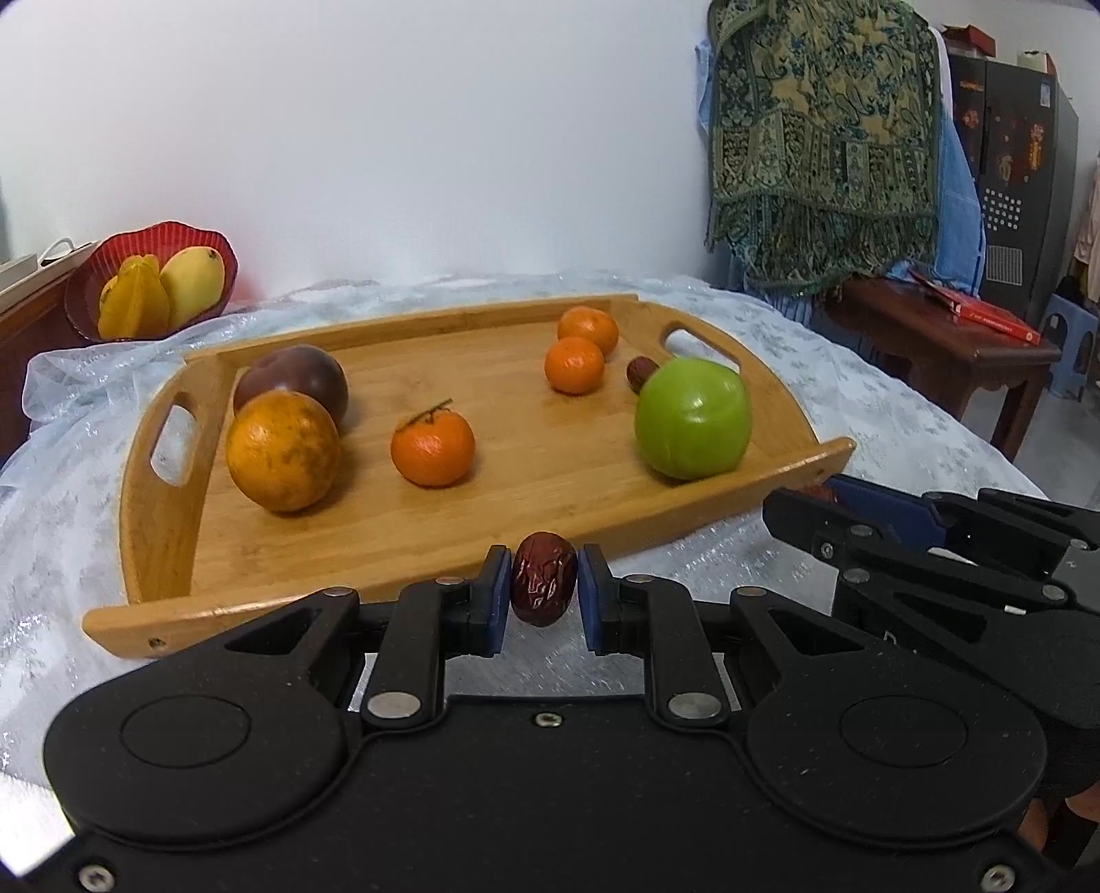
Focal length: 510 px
Q1. A scan reads the image's pixels row by row starting from the bottom. Which does it reach first, the dark red date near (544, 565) or the green apple?
A) the dark red date
B) the green apple
A1. A)

Q2. Which side should I shove the red bowl near (170, 237) from, right or left, so it slides out of the frame across the closer side edge?
A) left
B) right
A2. B)

Q3. Would the part of the red bowl near (170, 237) survive a crop that discards the right half of the image?
A) no
B) yes
A3. B)

Q4. In a top-to-bottom list of what's in the photo, would the green apple be placed after the dark red date?
A) yes
B) no
A4. B)

